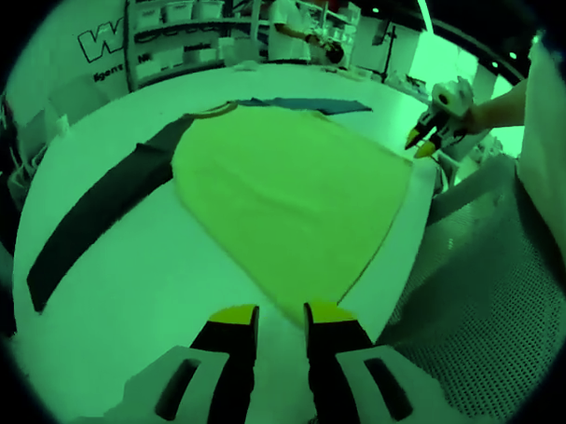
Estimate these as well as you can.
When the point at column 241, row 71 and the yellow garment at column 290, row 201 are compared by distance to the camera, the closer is the yellow garment at column 290, row 201.
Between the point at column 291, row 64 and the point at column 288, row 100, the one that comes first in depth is the point at column 288, row 100.
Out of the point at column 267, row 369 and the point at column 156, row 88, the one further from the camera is the point at column 156, row 88.
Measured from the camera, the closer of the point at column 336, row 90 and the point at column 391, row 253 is the point at column 391, row 253.
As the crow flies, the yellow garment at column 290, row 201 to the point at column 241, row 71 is 941 millimeters.
